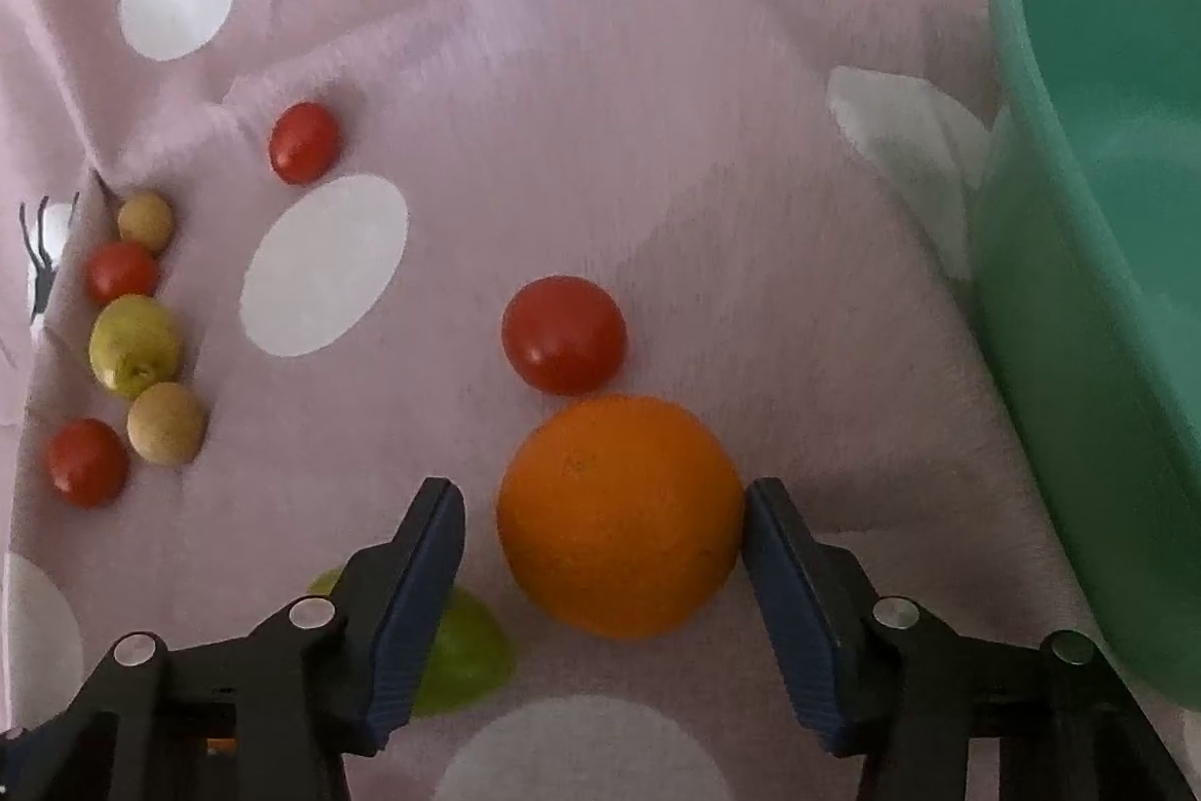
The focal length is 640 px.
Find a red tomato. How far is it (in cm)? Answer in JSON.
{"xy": [562, 325], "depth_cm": 13.8}
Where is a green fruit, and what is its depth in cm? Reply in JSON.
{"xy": [471, 659], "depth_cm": 10.8}
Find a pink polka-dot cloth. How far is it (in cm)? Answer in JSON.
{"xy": [545, 5], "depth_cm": 19.9}
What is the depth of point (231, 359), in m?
0.19
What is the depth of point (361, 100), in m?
0.22
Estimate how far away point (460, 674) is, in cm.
10.6
